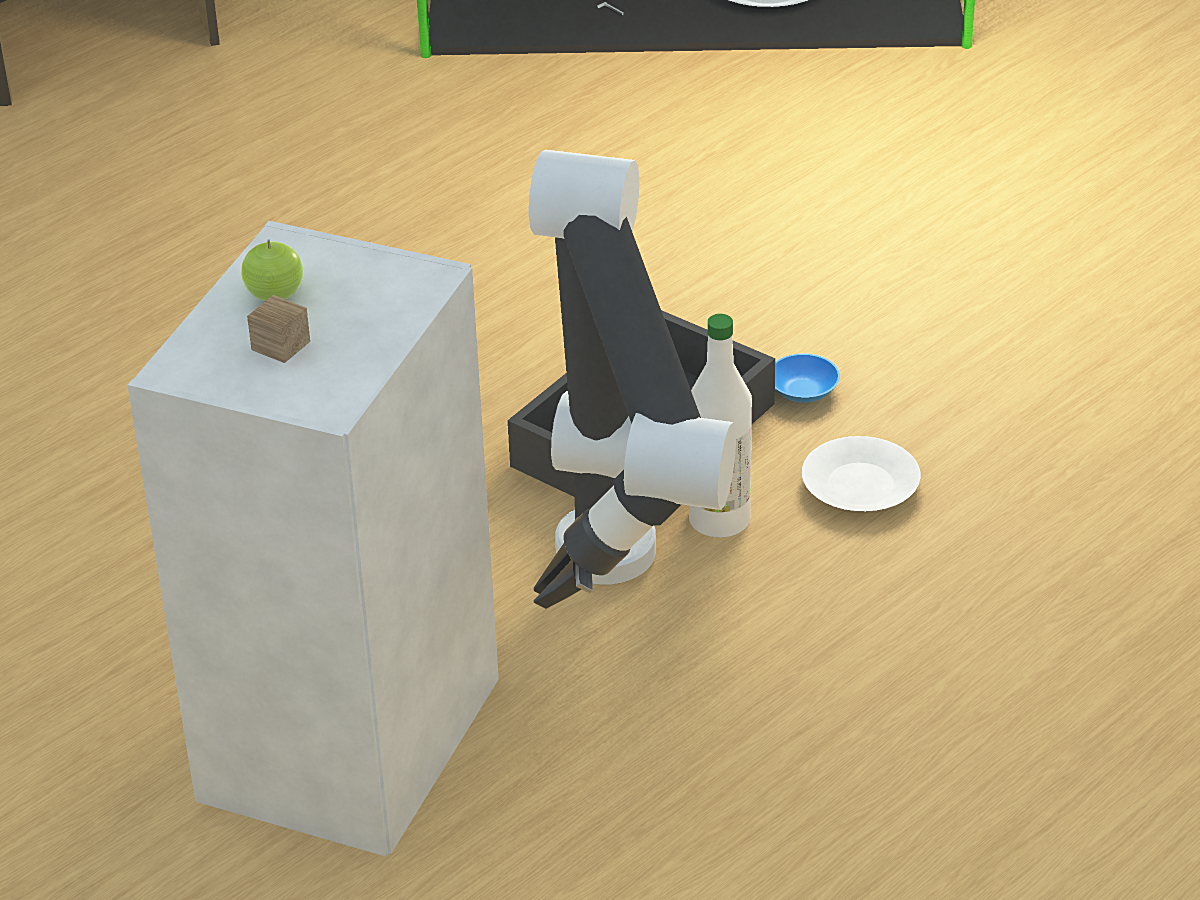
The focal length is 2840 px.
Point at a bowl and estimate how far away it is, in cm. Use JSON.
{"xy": [805, 377], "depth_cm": 371.9}
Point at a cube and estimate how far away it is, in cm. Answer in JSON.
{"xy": [278, 328], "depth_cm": 278.1}
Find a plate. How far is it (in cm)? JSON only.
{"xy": [861, 473], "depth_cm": 356.2}
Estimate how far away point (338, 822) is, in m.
3.08
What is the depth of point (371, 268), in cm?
293.0
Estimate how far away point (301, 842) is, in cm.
310.0
